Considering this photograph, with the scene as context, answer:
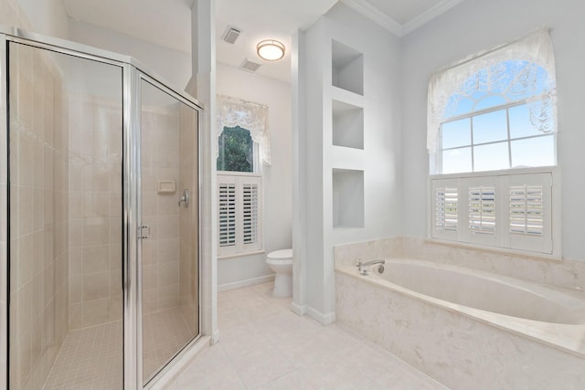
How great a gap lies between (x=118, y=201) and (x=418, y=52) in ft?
9.74

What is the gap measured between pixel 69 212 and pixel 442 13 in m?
3.51

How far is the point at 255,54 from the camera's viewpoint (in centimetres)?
274

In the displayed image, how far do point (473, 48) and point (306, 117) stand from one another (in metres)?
1.55

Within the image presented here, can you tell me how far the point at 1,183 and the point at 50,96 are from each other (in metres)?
0.72

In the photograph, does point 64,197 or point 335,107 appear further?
point 335,107

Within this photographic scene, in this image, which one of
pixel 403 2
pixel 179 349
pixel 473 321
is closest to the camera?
pixel 473 321

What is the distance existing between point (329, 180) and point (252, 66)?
1.77 metres

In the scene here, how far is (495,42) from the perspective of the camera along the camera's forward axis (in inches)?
79.6

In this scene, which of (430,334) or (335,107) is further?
(335,107)

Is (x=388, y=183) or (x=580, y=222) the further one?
(x=388, y=183)

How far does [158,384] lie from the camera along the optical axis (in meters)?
1.37

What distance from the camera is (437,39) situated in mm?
2412

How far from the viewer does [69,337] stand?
1.66 meters

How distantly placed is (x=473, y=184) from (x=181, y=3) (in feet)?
9.41

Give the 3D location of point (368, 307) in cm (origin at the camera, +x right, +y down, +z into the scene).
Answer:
(57, 85, 188)

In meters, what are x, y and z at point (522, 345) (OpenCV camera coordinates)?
(1.07, 0.70, 1.16)

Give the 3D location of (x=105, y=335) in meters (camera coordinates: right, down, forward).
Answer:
(-1.16, 0.88, 1.55)

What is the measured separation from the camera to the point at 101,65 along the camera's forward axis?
1.39 metres

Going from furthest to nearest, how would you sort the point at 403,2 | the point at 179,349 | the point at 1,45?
the point at 403,2 → the point at 179,349 → the point at 1,45

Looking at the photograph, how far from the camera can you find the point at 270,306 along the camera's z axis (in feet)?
8.13

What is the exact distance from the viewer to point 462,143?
2.32 m

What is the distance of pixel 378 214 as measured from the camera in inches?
98.8
